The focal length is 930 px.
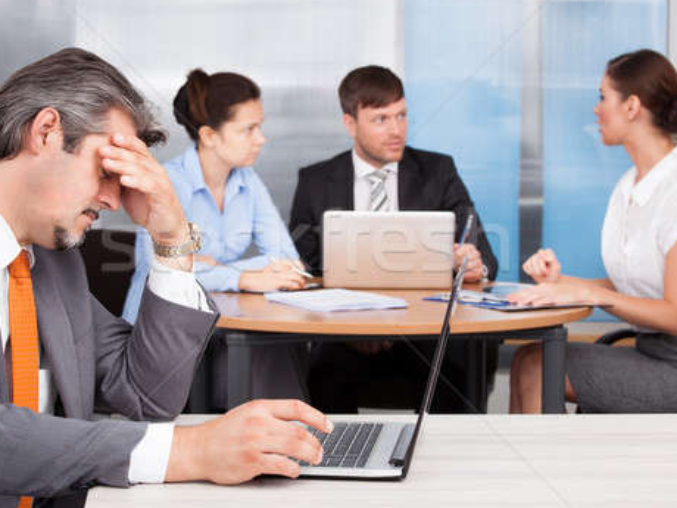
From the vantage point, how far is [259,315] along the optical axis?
232cm

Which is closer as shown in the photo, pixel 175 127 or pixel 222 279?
pixel 222 279

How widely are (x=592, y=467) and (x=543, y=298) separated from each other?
53.2 inches

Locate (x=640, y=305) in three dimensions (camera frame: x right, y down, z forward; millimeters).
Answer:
(799, 136, 2492)

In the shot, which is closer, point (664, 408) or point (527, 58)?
point (664, 408)

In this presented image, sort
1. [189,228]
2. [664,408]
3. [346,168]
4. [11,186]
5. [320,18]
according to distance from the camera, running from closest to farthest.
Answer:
[11,186] < [189,228] < [664,408] < [346,168] < [320,18]

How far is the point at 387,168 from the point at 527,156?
5.81 ft

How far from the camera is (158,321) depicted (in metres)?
1.45

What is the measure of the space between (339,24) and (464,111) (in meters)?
0.84

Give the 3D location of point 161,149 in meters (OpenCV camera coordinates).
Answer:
(-0.98, -0.58, 5.11)

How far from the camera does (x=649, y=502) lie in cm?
104

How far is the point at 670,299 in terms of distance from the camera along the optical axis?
250 centimetres

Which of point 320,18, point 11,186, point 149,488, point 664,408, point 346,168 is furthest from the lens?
point 320,18

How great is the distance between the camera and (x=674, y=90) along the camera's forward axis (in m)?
2.73

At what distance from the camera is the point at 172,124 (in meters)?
5.23

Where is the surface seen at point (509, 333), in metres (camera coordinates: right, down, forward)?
(0.43, 0.20, 2.33)

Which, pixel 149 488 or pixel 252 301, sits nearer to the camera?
pixel 149 488

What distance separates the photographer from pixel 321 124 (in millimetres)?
5182

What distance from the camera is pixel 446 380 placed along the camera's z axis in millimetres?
3156

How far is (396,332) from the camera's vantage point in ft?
7.18

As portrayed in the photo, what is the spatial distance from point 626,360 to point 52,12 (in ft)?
12.5

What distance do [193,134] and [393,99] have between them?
0.83 m

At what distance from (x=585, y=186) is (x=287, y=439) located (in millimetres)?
4343
